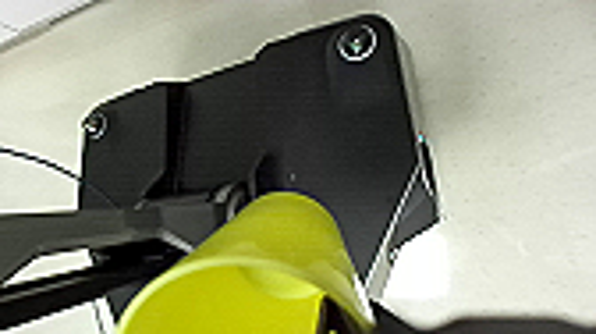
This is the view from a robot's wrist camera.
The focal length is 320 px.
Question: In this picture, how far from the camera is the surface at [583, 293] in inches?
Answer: 22.7

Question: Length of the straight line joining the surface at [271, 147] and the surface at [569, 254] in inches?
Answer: 22.8

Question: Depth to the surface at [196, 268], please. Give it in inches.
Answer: 3.9

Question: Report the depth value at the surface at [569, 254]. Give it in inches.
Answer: 23.1

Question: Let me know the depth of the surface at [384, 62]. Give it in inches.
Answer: 17.7

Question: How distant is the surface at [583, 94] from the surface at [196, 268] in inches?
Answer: 30.4

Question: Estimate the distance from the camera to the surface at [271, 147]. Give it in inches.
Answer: 19.3

